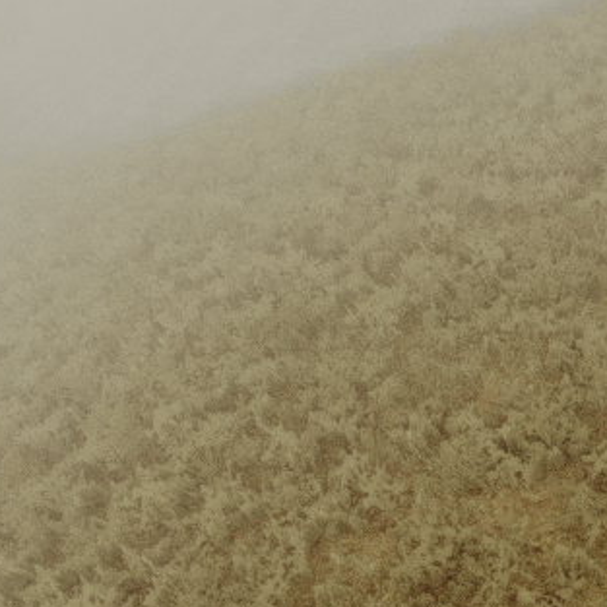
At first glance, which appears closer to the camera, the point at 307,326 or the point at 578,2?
the point at 307,326

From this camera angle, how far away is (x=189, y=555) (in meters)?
6.19

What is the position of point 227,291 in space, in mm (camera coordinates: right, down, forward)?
(-1090, -168, 9295)

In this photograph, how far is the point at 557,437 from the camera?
554cm

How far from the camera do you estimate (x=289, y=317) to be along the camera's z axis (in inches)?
307

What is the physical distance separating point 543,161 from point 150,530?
700 cm

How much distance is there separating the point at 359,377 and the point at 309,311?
1.34 metres

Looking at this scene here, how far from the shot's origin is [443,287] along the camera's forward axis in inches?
300

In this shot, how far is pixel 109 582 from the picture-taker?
6327mm

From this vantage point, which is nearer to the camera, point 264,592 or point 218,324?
point 264,592

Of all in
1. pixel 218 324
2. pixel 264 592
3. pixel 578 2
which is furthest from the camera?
pixel 578 2

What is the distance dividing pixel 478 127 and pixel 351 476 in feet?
20.4

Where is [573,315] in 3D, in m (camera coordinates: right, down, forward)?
(3.02, 0.13, 6.71)

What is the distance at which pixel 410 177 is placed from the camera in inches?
384

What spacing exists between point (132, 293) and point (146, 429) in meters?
2.60

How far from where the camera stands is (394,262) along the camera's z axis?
867 cm

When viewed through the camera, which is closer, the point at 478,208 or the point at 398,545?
the point at 398,545

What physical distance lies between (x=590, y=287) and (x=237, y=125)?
1029 cm

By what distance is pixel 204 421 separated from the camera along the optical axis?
24.1 feet

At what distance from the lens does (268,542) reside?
19.7ft

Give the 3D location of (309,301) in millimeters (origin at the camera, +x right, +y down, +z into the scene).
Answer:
(101, -22, 8162)

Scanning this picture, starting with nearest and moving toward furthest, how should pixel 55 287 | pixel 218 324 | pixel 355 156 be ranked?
pixel 218 324 → pixel 355 156 → pixel 55 287

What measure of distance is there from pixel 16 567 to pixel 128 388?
2.36 m
